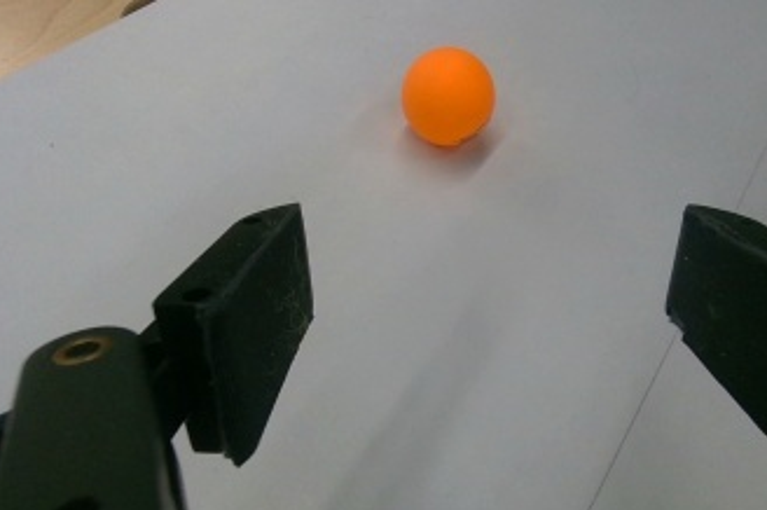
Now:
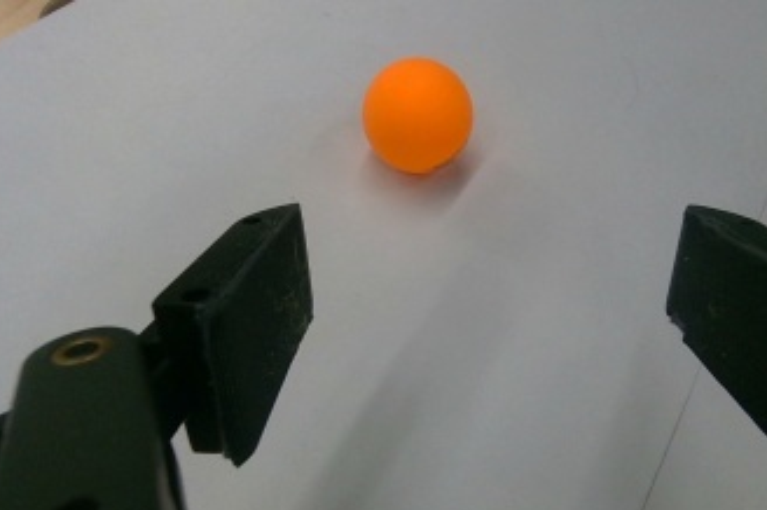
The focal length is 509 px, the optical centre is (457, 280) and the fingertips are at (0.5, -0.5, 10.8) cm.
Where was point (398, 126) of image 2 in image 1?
[430, 105]
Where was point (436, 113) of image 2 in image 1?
[463, 94]
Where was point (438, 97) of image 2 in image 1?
[465, 81]
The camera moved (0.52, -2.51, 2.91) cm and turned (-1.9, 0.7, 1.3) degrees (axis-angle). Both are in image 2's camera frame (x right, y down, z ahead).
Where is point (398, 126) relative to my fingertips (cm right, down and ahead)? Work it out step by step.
Match in image 1: (430, 105)
Lens distortion: small
Without the rotation = (430, 105) rotated by (1.9, -0.7, -1.3) degrees = (419, 86)
Disparity in y = 86 - 126 = -40 px
Pixels from centre = 86 - 280 = -194 px
Depth = (focal length × move down - pixels from centre × move ahead) / disparity = (509 × (-2.51) - (-194) × 2.91) / (-40) = (-1277.59 - (-564.54)) / (-40) = -713.05 / (-40) = 17.8 cm
Right of the camera = (x - centre x) × depth / focal length = (398 - 457) × 17.8 / 509 = -2.1 cm
Down from the camera = (y - centre y) × depth / focal length = (126 - 280) × 17.8 / 509 = -5.4 cm
Offset = (right, down, depth) - fingertips = (-2.1, -5.4, 17.8) - (0.5, -0.5, 10.8) = (-2.6, -4.9, 7.0) cm
Is that point where the fingertips would close? no
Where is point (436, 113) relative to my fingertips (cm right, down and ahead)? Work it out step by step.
Match in image 1: (463, 94)
Lens distortion: small
Without the rotation = (463, 94) rotated by (1.9, -0.7, -1.3) degrees = (452, 75)
Disparity in y = 75 - 113 = -38 px
Pixels from centre = 75 - 280 = -205 px
Depth = (focal length × move down - pixels from centre × move ahead) / disparity = (509 × (-2.51) - (-205) × 2.91) / (-38) = (-1277.59 - (-596.55)) / (-38) = -681.04 / (-38) = 17.9 cm
Right of the camera = (x - centre x) × depth / focal length = (436 - 457) × 17.9 / 509 = -0.7 cm
Down from the camera = (y - centre y) × depth / focal length = (113 - 280) × 17.9 / 509 = -5.9 cm
Offset = (right, down, depth) - fingertips = (-0.7, -5.9, 17.9) - (0.5, -0.5, 10.8) = (-1.2, -5.4, 7.1) cm
Is that point where the fingertips would close? no
